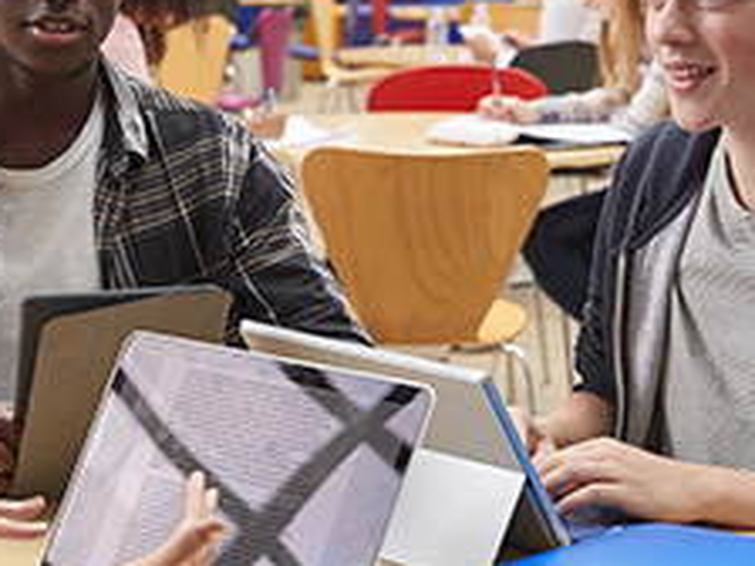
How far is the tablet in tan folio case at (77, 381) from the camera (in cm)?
142.6
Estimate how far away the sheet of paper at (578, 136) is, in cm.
401.2
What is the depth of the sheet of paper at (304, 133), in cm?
407.4
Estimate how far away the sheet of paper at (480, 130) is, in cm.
405.9
